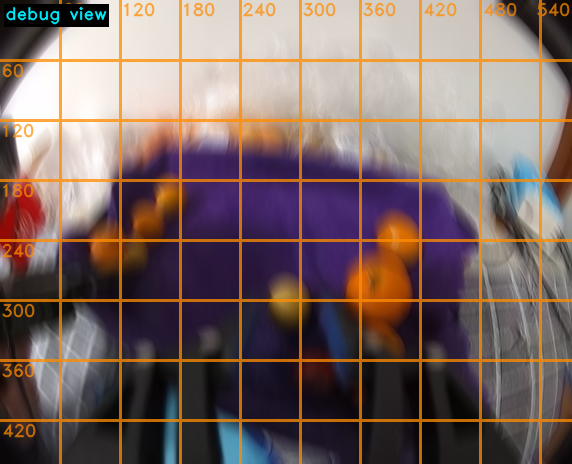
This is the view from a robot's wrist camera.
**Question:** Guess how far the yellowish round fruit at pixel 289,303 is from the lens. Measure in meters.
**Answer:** approximately 0.119 m

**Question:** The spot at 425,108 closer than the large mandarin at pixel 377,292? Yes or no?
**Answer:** no

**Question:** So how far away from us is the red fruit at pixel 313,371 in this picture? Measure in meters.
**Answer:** approximately 0.098 m

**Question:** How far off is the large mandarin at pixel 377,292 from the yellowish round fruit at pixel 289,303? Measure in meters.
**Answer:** approximately 0.049 m

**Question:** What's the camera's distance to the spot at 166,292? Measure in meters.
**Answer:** approximately 0.147 m

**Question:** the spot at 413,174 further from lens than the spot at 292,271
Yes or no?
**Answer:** yes

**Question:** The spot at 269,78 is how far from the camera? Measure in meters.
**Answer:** approximately 0.233 m

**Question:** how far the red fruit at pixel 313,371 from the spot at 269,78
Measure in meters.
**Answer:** approximately 0.318 m

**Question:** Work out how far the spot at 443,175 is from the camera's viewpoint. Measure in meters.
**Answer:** approximately 0.213 m

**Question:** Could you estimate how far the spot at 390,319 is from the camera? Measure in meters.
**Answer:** approximately 0.107 m

